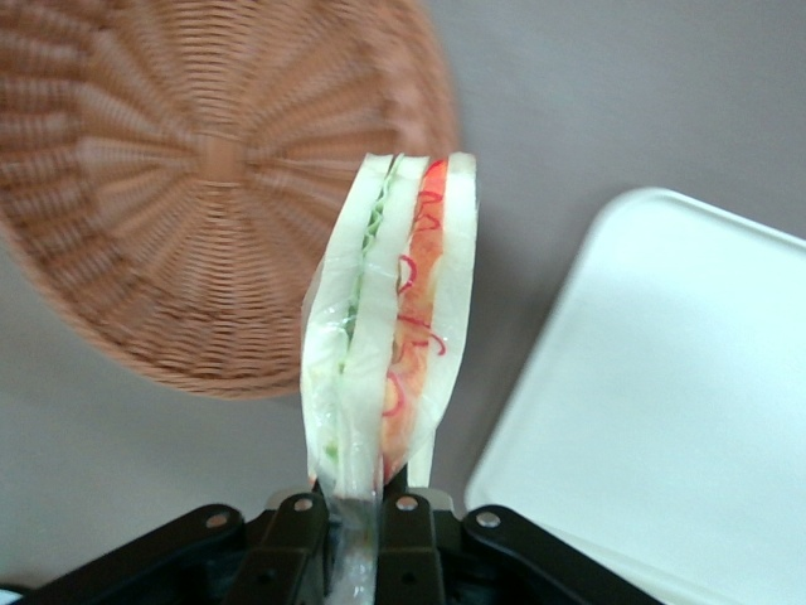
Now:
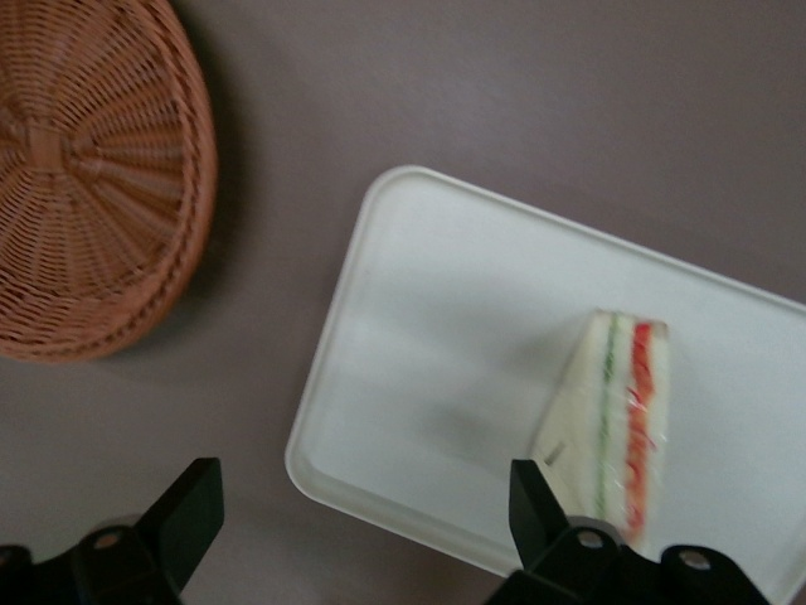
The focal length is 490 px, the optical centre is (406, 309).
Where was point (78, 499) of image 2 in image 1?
hidden
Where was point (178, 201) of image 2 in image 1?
hidden
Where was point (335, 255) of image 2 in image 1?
[547, 285]
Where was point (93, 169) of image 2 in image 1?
[275, 182]
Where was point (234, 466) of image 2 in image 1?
hidden
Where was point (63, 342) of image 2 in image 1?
[242, 377]
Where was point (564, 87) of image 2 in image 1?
out of view
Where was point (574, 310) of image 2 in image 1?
out of view
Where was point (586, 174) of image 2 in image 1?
out of view
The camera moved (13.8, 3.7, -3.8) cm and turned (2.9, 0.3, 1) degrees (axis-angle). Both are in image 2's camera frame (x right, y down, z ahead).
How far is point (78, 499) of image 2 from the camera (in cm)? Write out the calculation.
Same point in image 1: hidden, so can't triangulate
Depth ≈ 43.5 cm
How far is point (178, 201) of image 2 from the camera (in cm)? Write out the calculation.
Same point in image 1: hidden, so can't triangulate
Depth ≈ 34.2 cm
